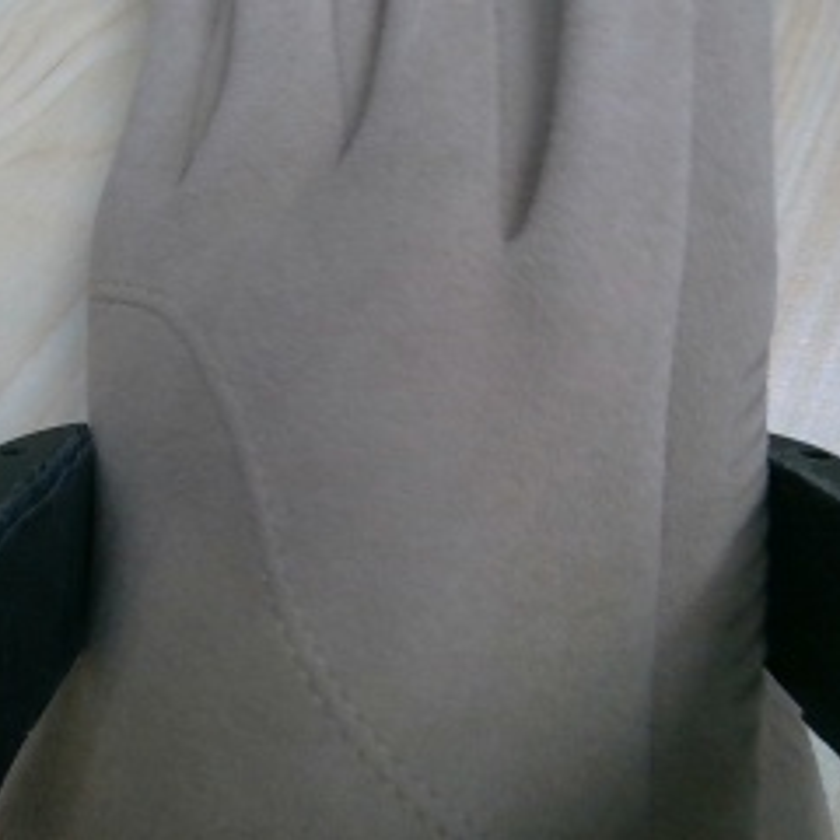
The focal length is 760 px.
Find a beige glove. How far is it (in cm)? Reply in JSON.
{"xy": [428, 642], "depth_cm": 7.7}
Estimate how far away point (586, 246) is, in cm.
9.1
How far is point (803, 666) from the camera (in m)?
0.078
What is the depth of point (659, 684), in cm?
7.8
